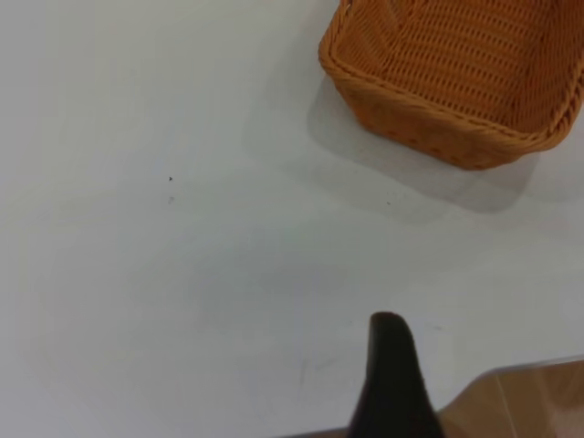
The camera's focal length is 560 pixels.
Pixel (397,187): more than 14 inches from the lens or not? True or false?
True.

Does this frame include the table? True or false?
True.

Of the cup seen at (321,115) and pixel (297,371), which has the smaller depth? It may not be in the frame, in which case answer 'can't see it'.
can't see it

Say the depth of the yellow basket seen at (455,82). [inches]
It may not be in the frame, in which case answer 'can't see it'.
20.7

